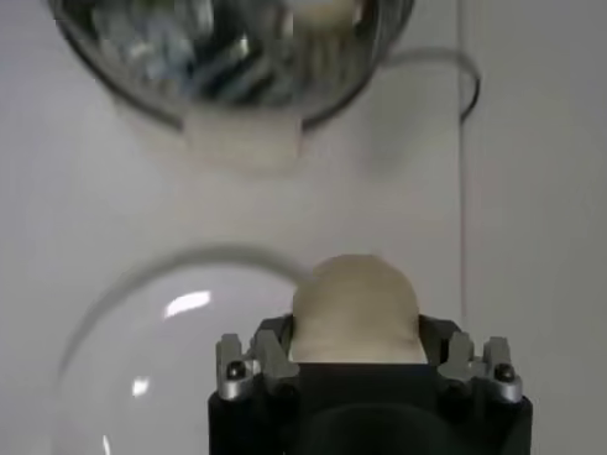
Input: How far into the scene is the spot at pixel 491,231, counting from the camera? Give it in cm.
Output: Roughly 56.5 centimeters.
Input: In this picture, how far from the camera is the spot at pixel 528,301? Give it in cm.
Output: Around 56.4 centimeters.
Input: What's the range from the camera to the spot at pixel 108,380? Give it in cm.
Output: Around 44.0 centimeters.
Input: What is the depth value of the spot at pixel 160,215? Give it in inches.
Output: Estimated at 18.8 inches.
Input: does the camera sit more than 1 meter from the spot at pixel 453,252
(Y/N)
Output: N
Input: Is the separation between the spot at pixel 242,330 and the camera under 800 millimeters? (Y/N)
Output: Y
